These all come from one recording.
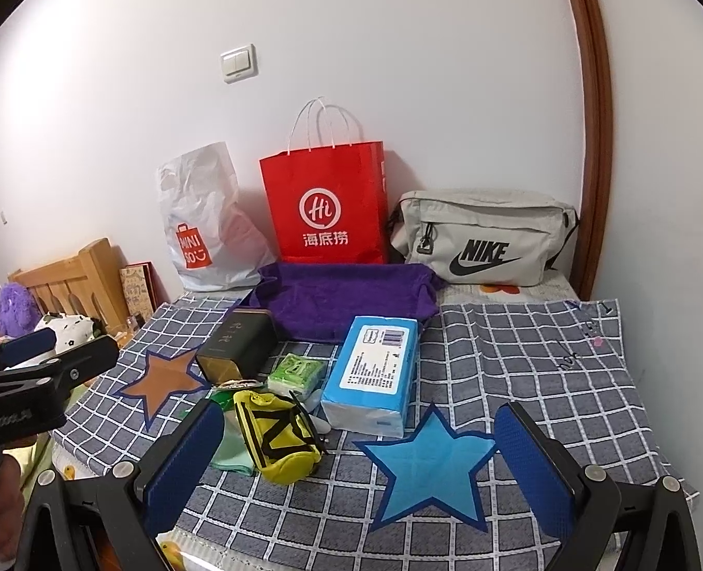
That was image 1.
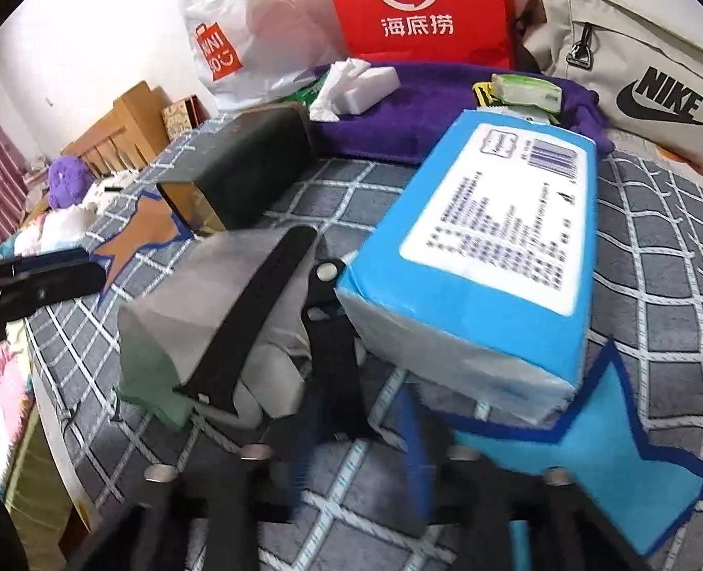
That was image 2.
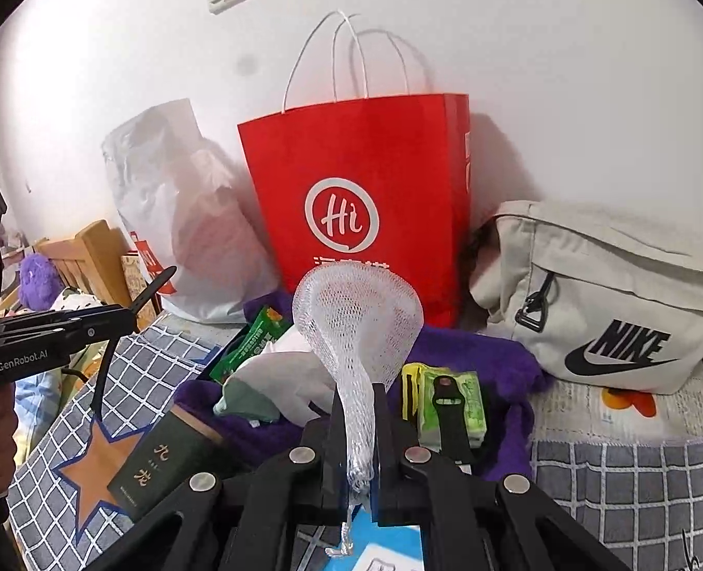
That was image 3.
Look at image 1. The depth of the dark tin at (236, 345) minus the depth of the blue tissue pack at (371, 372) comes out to 66 millimetres.
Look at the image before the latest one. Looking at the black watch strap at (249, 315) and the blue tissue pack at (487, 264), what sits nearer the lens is the blue tissue pack.
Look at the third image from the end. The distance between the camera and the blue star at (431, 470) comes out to 284 millimetres.
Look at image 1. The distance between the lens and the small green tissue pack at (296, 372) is 393 millimetres.
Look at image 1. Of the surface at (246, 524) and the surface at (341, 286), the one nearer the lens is the surface at (246, 524).
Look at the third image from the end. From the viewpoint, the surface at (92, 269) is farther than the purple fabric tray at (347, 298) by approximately 238 millimetres.
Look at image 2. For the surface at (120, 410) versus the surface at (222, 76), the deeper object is the surface at (222, 76).
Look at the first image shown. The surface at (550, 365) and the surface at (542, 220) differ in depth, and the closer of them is the surface at (550, 365).
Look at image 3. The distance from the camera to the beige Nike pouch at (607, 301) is 228 millimetres.
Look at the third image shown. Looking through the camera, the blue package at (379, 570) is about 135 millimetres away.
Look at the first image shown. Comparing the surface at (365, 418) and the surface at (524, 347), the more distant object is the surface at (524, 347).
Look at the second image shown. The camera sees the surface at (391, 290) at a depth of 106 millimetres.
